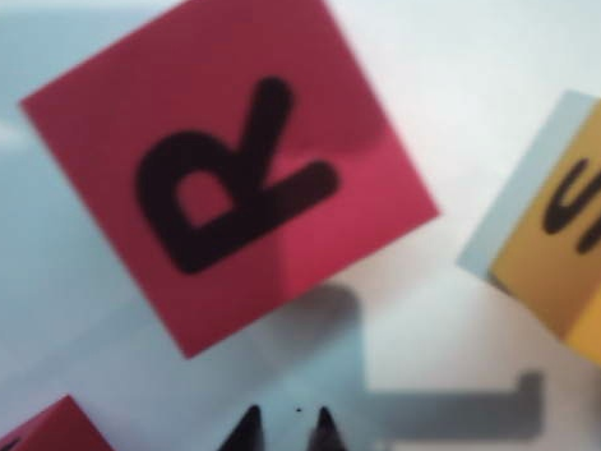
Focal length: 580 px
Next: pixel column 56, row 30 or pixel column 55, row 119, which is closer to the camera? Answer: Pixel column 55, row 119, I think.
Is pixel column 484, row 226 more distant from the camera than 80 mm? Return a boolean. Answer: True
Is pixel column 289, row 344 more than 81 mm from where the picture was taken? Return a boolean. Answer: True
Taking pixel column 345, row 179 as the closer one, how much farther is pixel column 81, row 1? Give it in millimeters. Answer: by 46 mm
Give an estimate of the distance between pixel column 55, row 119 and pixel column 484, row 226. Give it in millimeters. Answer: It comes to 100 mm.
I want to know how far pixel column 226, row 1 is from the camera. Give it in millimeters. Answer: Estimated at 90 mm.
